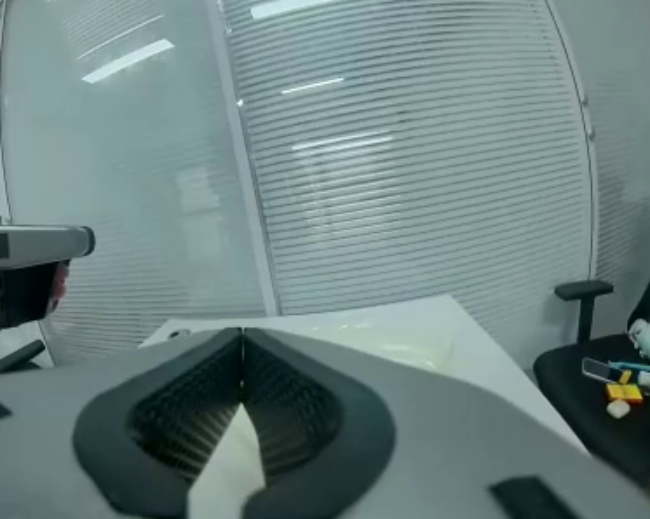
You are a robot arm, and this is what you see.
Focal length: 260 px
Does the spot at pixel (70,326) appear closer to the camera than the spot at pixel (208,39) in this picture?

no

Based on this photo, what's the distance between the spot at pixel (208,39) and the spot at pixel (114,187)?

roughly 20.6 in

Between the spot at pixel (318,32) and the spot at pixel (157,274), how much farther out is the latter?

roughly 6.2 in

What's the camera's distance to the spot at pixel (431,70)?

roughly 22.6 in

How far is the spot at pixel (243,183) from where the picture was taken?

roughly 24.4 in

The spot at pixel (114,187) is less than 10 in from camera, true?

no

